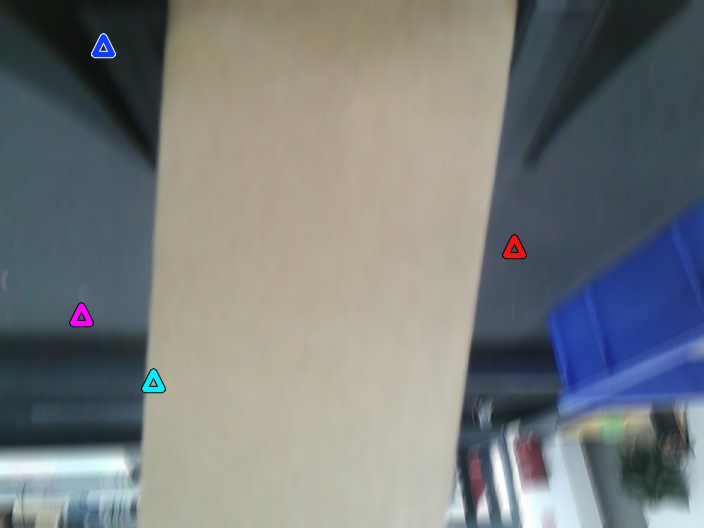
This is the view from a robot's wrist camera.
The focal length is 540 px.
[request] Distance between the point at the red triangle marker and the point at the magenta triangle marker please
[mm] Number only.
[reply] 674
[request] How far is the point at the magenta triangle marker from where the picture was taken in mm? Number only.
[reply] 862
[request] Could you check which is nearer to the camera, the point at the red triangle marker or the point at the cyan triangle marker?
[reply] point at the cyan triangle marker
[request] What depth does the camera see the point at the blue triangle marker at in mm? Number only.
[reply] 83
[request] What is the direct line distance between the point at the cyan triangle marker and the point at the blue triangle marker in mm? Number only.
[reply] 51
